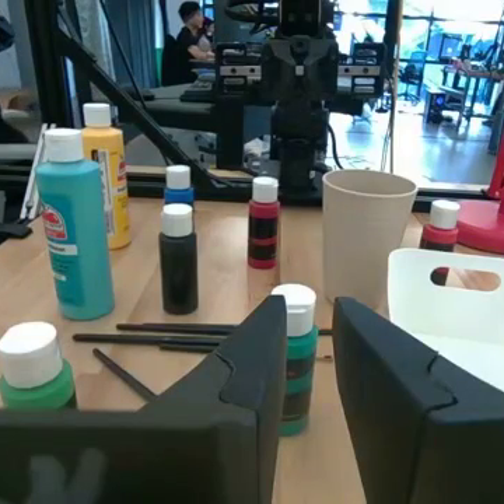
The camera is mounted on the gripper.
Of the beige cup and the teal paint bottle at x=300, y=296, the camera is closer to the teal paint bottle.
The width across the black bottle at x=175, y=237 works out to 1.2 inches.
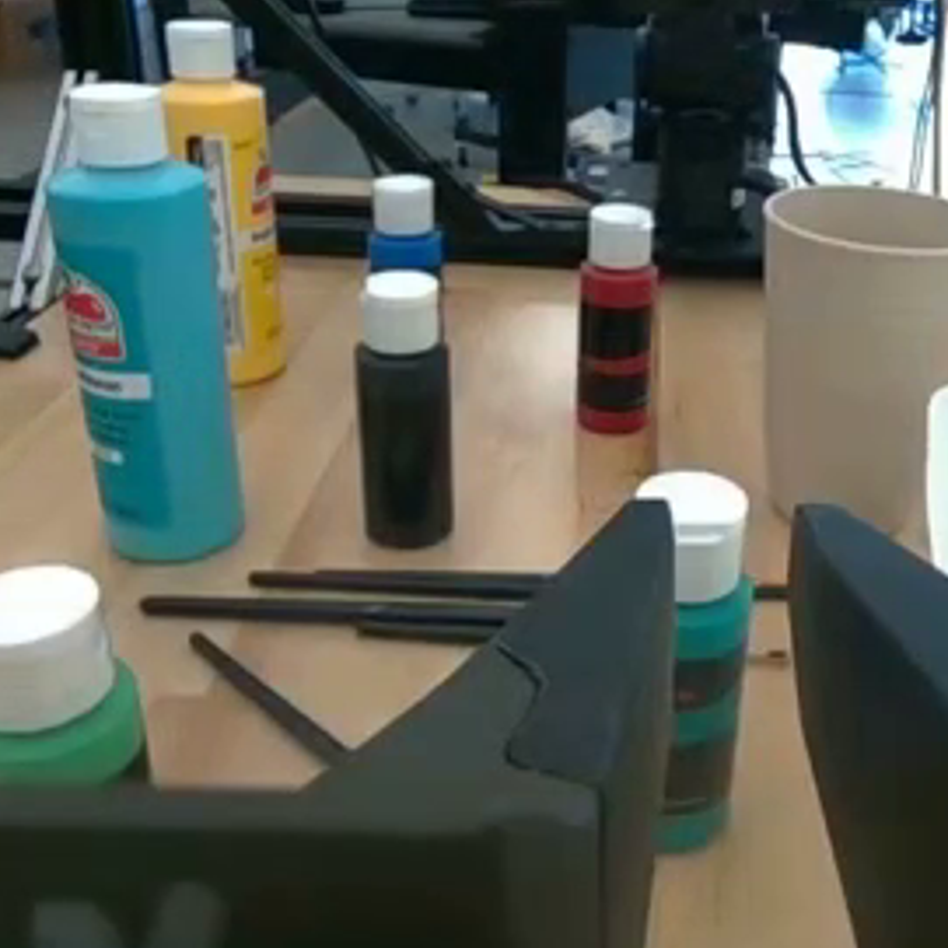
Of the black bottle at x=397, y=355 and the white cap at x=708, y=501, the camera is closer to the white cap.
